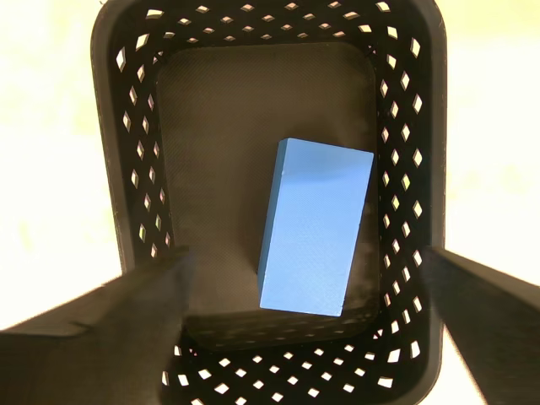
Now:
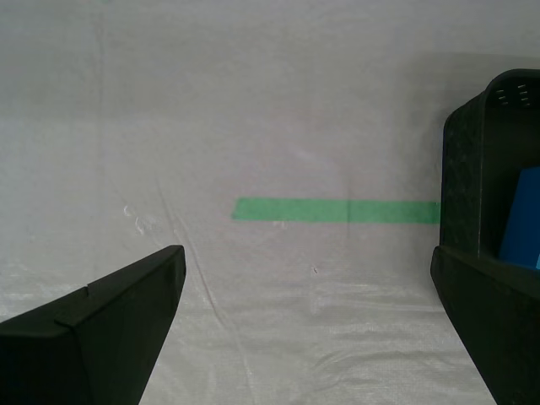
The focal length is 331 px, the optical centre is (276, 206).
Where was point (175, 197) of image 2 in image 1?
out of view
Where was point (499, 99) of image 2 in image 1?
[209, 32]
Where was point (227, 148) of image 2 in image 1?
out of view
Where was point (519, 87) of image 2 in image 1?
[202, 10]
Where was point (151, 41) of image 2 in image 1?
out of view
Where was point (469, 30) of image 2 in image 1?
out of view
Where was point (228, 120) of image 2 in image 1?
out of view
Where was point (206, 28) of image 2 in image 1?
out of view
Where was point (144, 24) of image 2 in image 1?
out of view
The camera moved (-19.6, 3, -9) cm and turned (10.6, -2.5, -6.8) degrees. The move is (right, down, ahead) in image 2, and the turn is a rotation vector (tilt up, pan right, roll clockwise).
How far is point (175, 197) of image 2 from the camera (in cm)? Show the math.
Same point in image 1: out of view, so can't triangulate
Depth by eye ≈ 27.2 cm
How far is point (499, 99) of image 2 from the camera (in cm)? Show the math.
Same point in image 1: (209, 32)
Lens distortion: small
Corrected for the turn = (209, 32) rotated by (-10.6, 2.5, 6.8) degrees = (244, 100)
Shift in x = 244 − 499 = -255 px
Pixels from centre = 244 − 276 = -32 px
Depth = (focal length × move right − pixels from centre × move ahead) ÷ shift = (331 × (-19.6) − (-32) × (-9)) ÷ (-255) = (-6487.6 − 288) ÷ (-255) = -6775.6 ÷ (-255) = 26.6 cm
